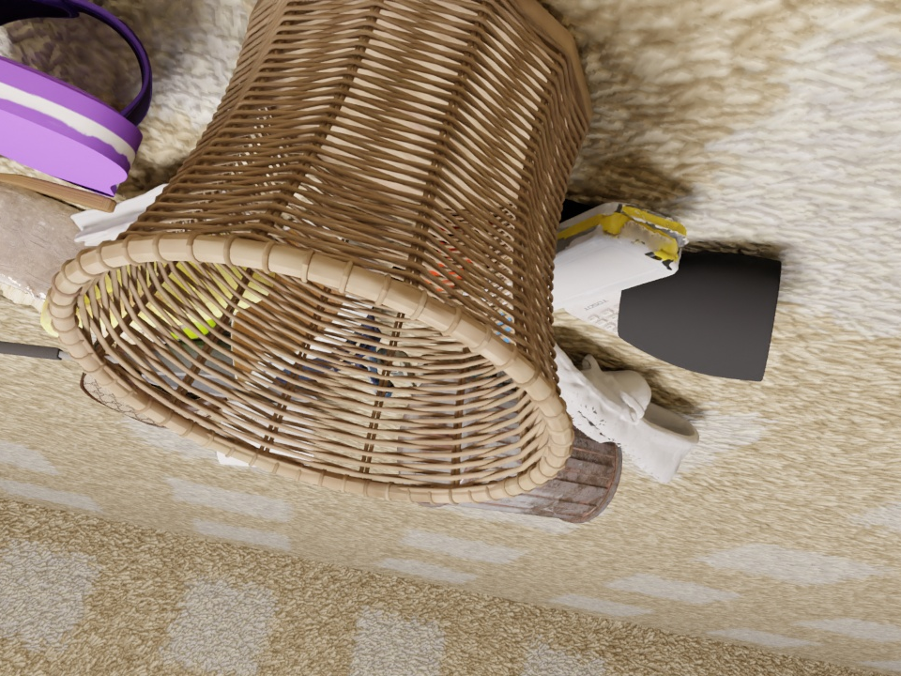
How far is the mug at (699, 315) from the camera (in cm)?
60.7
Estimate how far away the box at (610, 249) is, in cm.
58.8
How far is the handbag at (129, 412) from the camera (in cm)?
100.5
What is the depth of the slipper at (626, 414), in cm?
80.9
